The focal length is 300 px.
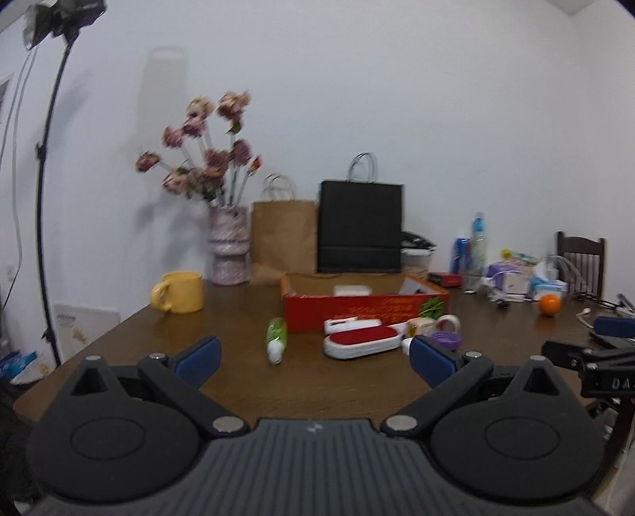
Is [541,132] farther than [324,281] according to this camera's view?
Yes

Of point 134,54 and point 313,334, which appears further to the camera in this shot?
point 134,54

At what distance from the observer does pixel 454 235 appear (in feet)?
3.271

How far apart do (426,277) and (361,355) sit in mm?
576

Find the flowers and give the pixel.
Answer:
(206, 151)

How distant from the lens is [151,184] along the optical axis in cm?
91.4

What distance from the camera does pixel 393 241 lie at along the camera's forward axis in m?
0.875

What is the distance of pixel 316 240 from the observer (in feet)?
2.940

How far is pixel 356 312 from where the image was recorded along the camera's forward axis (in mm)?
528

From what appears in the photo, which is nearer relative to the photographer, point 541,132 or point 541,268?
point 541,268

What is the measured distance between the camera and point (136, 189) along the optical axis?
91.2cm

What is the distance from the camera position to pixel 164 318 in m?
0.550

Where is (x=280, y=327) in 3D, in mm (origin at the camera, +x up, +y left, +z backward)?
(-101, 58, -474)

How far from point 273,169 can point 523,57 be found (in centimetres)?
133.6

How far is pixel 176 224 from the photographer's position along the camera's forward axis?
94.2 centimetres

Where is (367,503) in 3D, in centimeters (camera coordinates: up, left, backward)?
(-4.0, -0.9, -3.7)

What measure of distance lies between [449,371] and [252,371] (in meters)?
0.331

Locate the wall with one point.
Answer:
[397,99]

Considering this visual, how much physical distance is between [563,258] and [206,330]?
1.300 meters
